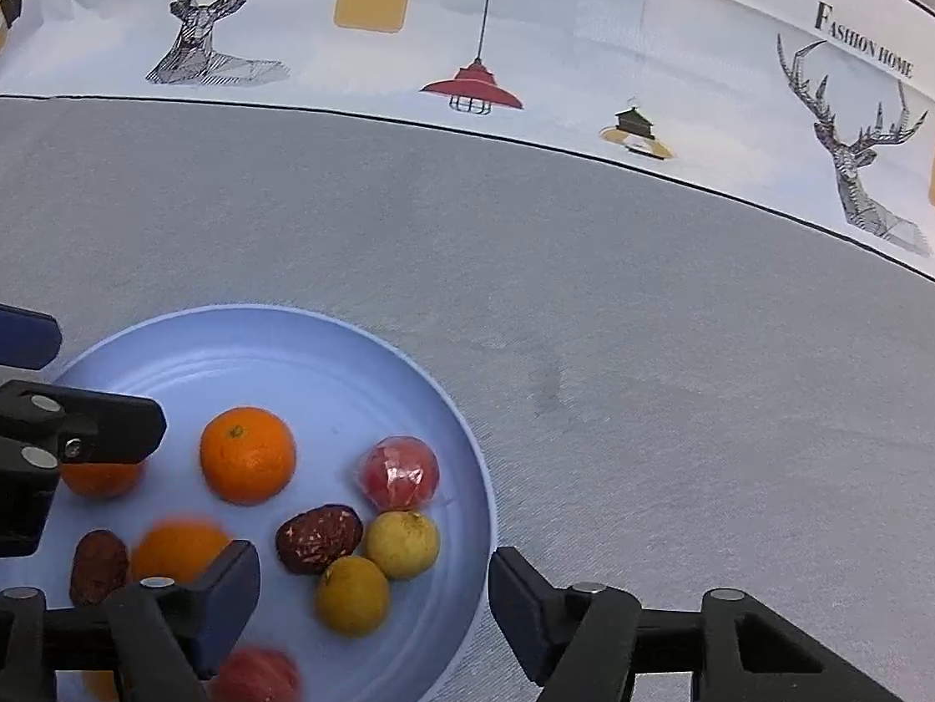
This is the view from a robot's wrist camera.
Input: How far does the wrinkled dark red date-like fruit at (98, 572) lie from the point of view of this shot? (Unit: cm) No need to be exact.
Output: roughly 20 centimetres
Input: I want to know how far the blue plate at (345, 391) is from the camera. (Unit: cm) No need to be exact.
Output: roughly 27 centimetres
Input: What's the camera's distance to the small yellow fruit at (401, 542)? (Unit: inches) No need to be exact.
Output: roughly 9 inches
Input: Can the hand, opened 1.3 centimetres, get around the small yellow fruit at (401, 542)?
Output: nope
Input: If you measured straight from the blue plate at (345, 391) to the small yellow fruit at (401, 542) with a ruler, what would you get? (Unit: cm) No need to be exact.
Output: roughly 8 centimetres
